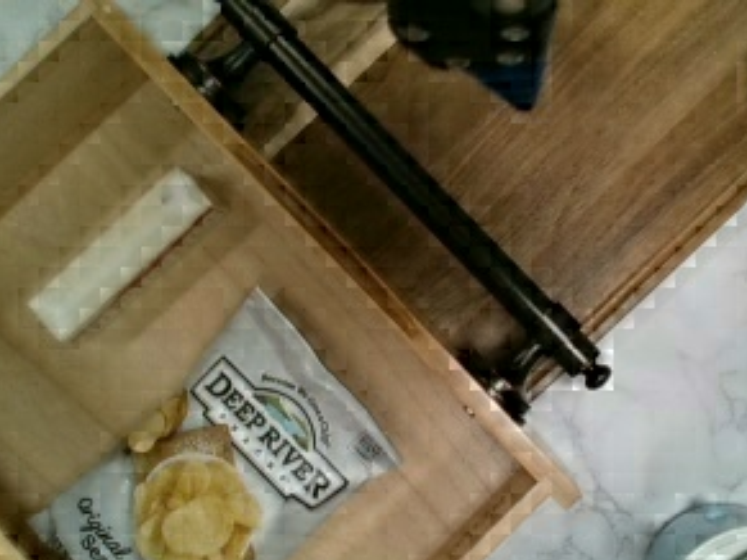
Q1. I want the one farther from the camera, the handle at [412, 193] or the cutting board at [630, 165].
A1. the cutting board

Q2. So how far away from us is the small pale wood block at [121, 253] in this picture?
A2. 0.446 metres

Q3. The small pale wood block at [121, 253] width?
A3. 0.030 metres

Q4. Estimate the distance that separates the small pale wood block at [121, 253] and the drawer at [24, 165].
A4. 0.077 metres

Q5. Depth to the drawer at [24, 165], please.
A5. 0.452 metres

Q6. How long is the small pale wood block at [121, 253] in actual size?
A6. 0.117 metres

